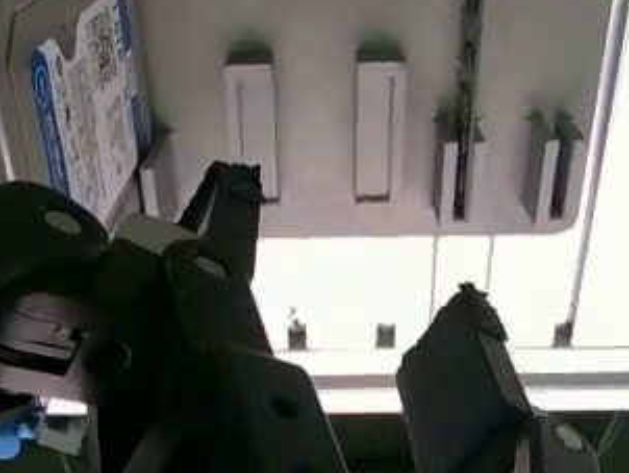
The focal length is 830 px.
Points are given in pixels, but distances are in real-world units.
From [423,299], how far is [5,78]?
0.23m

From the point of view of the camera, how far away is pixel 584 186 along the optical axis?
0.34 m

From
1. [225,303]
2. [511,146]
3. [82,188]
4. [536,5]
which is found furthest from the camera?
[511,146]

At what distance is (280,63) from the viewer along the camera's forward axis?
1.010 feet

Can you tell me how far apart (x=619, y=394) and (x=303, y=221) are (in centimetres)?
17.4

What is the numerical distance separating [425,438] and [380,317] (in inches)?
9.11

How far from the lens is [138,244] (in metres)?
0.12

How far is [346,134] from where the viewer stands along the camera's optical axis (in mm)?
320

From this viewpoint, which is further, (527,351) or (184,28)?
(527,351)

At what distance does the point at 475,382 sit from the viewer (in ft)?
0.44

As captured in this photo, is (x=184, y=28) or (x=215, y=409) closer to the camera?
(x=215, y=409)

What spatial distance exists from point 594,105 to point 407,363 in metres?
0.20

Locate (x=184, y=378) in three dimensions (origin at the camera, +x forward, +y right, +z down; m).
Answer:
(0.093, -0.015, 0.016)

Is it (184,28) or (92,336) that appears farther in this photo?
(184,28)

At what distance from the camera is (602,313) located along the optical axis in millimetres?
366

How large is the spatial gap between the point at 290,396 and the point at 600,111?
0.884 feet

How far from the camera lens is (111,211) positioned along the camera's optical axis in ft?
0.85

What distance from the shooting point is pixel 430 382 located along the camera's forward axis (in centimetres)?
14.6

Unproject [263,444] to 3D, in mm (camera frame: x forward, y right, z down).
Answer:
(78, -5, 20)

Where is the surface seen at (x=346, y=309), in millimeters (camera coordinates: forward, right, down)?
(366, 14, 33)

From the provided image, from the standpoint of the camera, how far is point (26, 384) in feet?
0.32

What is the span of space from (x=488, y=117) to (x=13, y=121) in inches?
7.47

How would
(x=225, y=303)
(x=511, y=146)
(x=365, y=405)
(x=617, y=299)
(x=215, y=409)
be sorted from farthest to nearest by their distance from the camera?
(x=365, y=405) > (x=617, y=299) > (x=511, y=146) > (x=225, y=303) > (x=215, y=409)
